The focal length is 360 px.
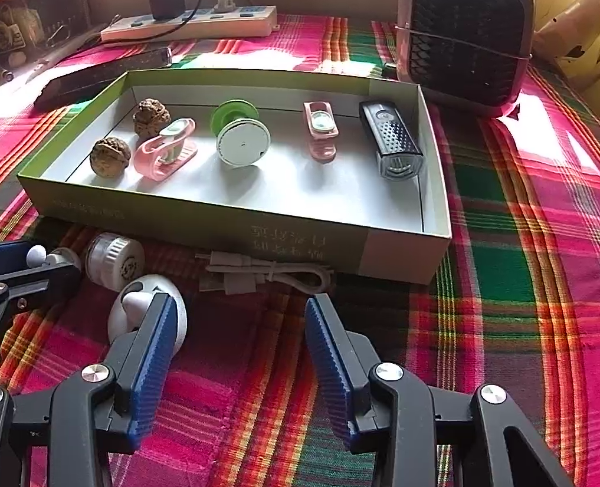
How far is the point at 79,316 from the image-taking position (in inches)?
6.07

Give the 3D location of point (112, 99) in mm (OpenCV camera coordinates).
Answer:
(-148, -115, 247)

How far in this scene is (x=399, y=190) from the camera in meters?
0.214

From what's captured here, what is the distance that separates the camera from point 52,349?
14.0 centimetres

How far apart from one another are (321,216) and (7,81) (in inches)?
20.91

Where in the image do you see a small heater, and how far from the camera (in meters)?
(465, 29), 0.227 meters

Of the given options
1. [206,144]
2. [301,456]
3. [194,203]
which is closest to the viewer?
[301,456]

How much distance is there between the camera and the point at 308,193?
0.211 m

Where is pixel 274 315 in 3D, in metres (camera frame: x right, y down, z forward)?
(-0.011, 0.033, 0.162)

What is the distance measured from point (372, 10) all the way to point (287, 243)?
1.679 ft

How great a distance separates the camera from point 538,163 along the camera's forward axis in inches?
9.63

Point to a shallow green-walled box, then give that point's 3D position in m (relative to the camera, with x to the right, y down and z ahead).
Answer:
(241, 230), at (-0.027, -0.006, 0.162)

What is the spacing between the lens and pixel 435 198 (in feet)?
0.579

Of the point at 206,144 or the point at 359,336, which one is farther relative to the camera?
the point at 206,144

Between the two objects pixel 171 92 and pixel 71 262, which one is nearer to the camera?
pixel 71 262

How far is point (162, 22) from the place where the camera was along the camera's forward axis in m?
0.403

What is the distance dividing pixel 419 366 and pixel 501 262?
81mm

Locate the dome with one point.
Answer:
[146,306]

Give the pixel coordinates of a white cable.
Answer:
(270, 277)

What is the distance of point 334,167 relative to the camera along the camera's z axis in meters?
0.227

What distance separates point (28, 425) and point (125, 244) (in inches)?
4.25
